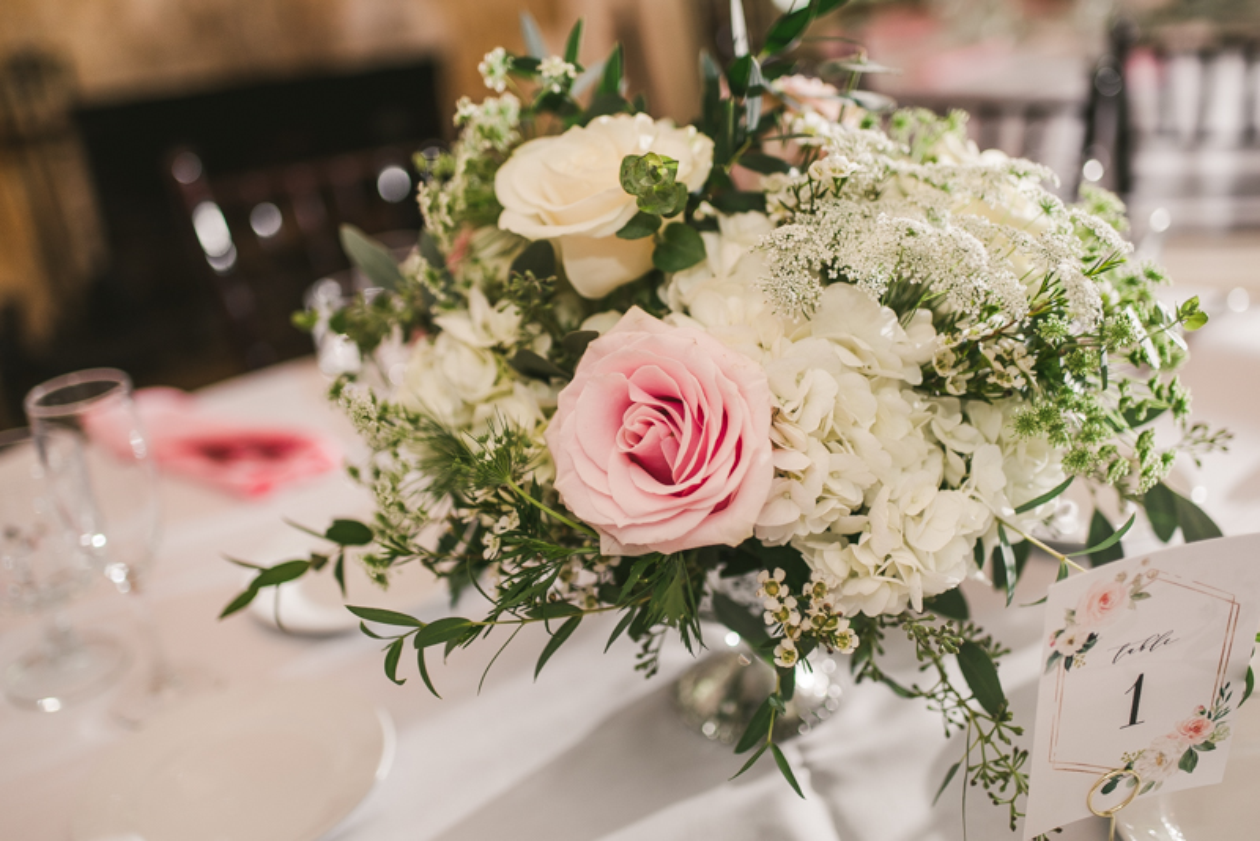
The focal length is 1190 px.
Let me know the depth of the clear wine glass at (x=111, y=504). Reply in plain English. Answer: Approximately 62.6 centimeters.
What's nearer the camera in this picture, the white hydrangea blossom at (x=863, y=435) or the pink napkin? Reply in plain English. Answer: Should be the white hydrangea blossom.
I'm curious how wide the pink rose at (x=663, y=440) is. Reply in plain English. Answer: Best guess: 8.4 centimeters.
